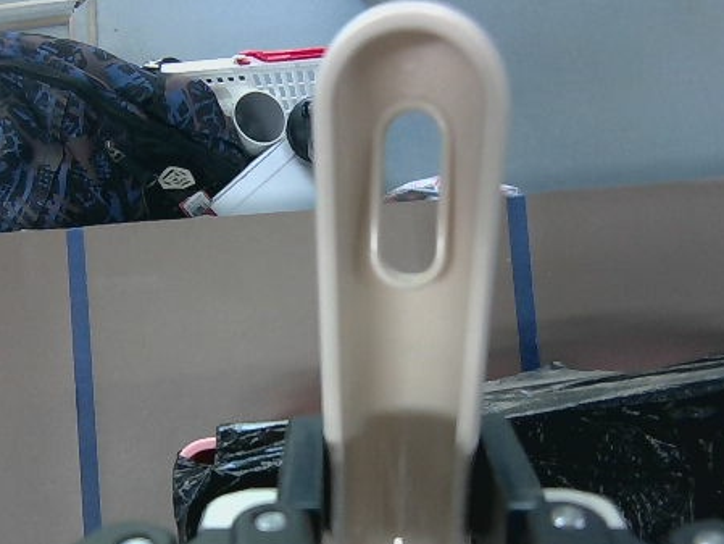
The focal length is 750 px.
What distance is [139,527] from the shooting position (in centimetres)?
10.3

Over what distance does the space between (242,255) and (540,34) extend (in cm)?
103.9

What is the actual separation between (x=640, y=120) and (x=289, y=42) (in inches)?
24.35

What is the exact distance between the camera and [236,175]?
3.806ft

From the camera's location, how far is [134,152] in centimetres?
105.3

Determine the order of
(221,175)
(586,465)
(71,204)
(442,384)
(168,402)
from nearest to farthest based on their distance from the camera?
(442,384), (586,465), (168,402), (71,204), (221,175)

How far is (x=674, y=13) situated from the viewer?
127.4 centimetres

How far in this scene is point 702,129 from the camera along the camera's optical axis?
1.24m

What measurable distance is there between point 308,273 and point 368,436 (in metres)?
0.24

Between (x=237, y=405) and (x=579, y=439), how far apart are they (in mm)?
173

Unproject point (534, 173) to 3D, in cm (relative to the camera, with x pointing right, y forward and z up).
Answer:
(28.5, 124.9, 16.2)

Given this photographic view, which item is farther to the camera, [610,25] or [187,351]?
[610,25]

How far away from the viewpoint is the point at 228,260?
1.284 feet

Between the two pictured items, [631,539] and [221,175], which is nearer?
[631,539]

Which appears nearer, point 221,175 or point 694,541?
point 694,541

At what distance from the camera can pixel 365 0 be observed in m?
1.34

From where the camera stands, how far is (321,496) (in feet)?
0.40

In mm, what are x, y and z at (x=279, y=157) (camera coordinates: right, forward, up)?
(-122, 1104, 169)

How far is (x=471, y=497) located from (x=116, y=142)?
982mm

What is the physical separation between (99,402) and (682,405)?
28.2 cm

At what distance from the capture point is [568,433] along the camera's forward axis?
1.189 ft

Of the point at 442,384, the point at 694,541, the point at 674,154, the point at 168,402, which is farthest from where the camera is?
the point at 674,154

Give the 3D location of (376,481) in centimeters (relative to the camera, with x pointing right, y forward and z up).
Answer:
(0.3, 15.5, -4.4)
